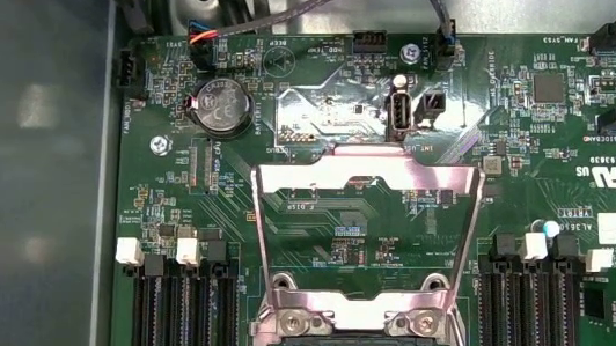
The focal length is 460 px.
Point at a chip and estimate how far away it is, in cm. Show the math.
Position in the image: (547, 83)
Endpoints: (534, 87), (563, 87)
Apparent size = 563 - 534 = 29 px
Actual size ≈ 1.1 cm
Depth = focal length * actual size / apparent size = 460 * 1.1 / 29 = 17.4 cm
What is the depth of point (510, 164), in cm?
17.0
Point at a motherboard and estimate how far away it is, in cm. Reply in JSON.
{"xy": [578, 289], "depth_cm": 15.8}
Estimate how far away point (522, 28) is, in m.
0.19
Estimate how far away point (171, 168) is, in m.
0.17
